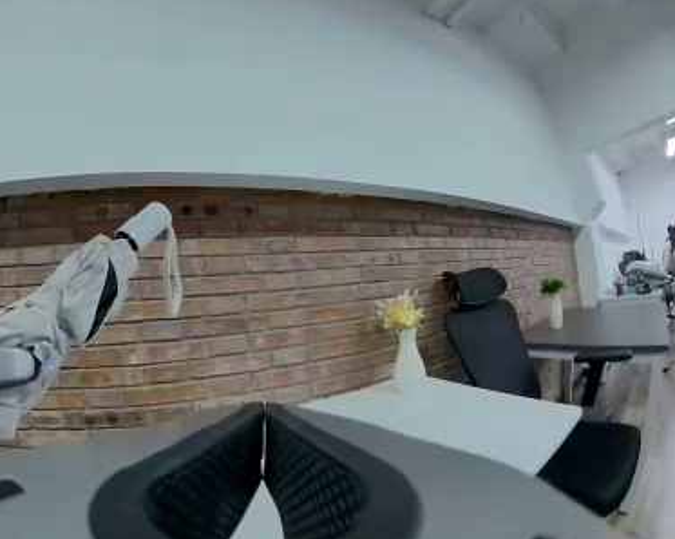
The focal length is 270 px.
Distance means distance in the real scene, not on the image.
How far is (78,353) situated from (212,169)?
62.2cm

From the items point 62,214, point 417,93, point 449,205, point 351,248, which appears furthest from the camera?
point 449,205

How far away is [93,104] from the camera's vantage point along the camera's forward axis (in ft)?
1.555

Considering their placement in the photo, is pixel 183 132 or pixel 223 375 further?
pixel 223 375

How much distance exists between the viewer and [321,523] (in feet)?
0.224

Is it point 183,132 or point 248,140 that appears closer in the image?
point 183,132

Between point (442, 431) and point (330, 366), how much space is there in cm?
39.8

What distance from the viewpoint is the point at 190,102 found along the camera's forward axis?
0.620 m

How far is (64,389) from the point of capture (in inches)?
17.99

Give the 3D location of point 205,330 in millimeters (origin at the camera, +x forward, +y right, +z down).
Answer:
(691, -362, 173)

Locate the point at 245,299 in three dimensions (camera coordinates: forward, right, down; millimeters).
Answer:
(765, -266, 89)

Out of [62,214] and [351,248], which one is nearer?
[62,214]

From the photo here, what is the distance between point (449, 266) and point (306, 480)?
1302mm

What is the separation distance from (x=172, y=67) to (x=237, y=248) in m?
0.595

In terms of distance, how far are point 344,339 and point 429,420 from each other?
0.370m

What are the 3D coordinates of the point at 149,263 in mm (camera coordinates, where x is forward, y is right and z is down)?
(634, -510, -19)

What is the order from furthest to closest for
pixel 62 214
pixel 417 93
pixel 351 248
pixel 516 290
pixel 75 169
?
pixel 516 290 → pixel 417 93 → pixel 351 248 → pixel 62 214 → pixel 75 169

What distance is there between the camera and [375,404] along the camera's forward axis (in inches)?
31.31

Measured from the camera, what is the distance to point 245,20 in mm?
758

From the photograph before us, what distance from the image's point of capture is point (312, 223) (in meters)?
0.920

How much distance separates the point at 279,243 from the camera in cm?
84.8

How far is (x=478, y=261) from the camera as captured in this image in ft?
4.631

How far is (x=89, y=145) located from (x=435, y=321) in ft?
4.407
